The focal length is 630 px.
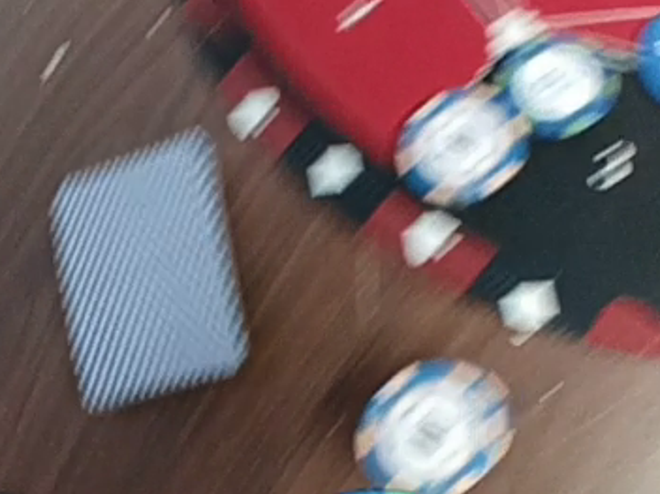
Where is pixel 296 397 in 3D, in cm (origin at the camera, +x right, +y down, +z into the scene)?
(-1.2, 5.2, 21.6)

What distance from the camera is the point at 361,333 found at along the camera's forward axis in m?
0.22

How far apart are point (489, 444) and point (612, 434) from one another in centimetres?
5.1

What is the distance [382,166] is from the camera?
0.741 feet

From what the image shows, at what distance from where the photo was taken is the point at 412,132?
219mm

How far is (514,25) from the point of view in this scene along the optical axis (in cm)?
22.9

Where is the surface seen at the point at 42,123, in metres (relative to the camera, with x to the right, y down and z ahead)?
(-0.132, -0.057, 0.267)

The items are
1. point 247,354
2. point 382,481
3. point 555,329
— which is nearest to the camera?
point 382,481

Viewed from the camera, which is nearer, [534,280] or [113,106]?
[534,280]

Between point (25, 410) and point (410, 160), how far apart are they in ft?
0.60

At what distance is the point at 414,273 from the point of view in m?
0.22

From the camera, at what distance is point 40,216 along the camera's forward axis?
0.837 feet

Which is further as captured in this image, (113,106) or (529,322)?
(113,106)

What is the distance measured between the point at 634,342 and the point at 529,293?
0.04 m

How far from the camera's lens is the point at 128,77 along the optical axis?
261 millimetres

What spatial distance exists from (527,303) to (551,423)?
0.04 m

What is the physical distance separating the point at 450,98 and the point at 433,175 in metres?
0.03

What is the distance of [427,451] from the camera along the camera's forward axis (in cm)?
17.8

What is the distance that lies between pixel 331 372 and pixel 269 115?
0.327 feet

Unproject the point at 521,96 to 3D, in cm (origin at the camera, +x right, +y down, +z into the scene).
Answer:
(6.8, -5.4, 21.5)

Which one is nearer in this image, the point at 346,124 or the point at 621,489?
the point at 621,489

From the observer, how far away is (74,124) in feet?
0.86

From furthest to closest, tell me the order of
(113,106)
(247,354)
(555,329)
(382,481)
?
1. (113,106)
2. (247,354)
3. (555,329)
4. (382,481)
